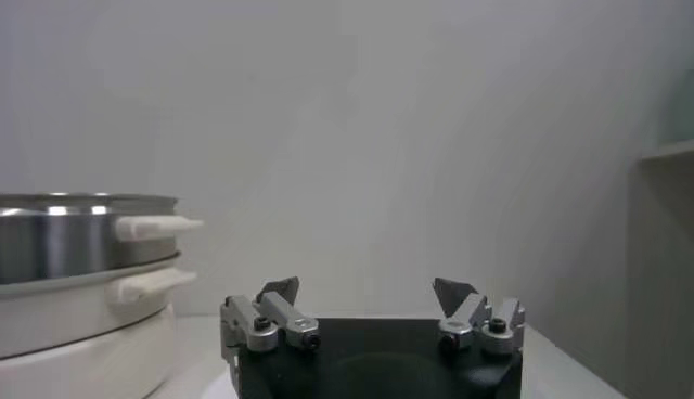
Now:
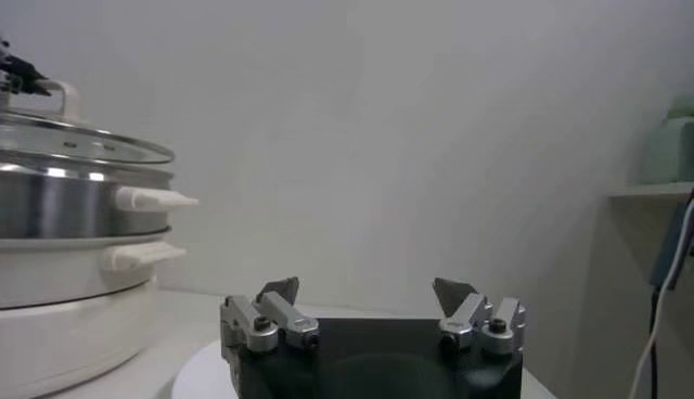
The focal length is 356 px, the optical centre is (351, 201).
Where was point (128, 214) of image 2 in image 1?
[132, 244]
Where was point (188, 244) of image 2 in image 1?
[207, 268]
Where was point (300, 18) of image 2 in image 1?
[290, 28]
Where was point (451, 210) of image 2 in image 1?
[470, 200]
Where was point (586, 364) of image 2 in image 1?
[640, 347]
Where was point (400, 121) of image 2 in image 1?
[404, 116]
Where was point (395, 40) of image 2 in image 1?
[388, 34]
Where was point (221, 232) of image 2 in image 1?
[238, 252]
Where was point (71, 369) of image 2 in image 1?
out of view
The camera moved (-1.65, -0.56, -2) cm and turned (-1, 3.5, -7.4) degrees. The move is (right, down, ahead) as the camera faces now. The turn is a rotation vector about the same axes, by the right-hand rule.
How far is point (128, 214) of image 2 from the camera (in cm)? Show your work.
Same point in image 1: (132, 244)
Lens distortion: small
Corrected for the turn = (132, 244) rotated by (1, -3.5, 7.4) degrees = (98, 208)
Parallax in x = 98 - 128 = -30 px
Pixels from centre = 98 - 351 = -253 px
Depth = (focal length * move right - pixels from centre * move ahead) / parallax = (356 * (-1.65) - (-253) * (-2)) / (-30) = (-587.4 - 506) / (-30) = -1093.4 / (-30) = 36.4 cm
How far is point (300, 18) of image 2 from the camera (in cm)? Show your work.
Same point in image 1: (290, 28)
Lens distortion: small
Corrected for the turn = (290, 28) rotated by (1, -3.5, 7.4) degrees = (291, 10)
Parallax in x = 291 - 300 = -9 px, too small to triangulate
Depth by eye: about 70.1 cm
